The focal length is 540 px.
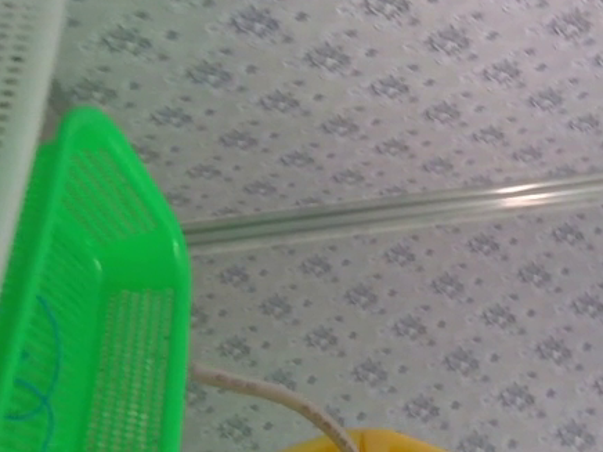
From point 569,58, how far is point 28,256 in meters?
0.576

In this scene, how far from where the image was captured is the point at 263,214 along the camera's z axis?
86.2 cm

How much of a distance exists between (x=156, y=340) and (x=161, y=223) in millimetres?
127

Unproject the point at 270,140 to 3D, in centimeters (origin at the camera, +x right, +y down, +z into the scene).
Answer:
(-3.9, -10.9, 71.0)

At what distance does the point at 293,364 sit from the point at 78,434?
0.321 m

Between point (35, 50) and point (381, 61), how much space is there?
34.2cm

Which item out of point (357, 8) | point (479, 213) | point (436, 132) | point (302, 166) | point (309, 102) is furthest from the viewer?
point (479, 213)

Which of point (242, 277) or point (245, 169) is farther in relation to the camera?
point (242, 277)

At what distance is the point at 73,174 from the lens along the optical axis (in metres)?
0.527

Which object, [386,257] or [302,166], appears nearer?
[302,166]

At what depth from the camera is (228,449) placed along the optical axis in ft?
2.415

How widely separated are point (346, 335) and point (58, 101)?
18.55 inches

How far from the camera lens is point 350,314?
79.9cm

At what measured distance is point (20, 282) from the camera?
1.153ft

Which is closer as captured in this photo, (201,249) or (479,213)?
(479,213)

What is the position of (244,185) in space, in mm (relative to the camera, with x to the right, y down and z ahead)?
(-81, -57, 798)

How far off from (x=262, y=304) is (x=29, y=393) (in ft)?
1.286

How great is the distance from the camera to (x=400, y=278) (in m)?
0.812

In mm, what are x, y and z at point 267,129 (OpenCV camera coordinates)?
(-41, -120, 690)

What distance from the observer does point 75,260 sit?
58.6 cm

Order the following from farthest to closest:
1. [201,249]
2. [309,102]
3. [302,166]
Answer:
[201,249], [302,166], [309,102]

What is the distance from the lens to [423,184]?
81.5 cm

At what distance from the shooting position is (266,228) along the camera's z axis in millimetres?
870
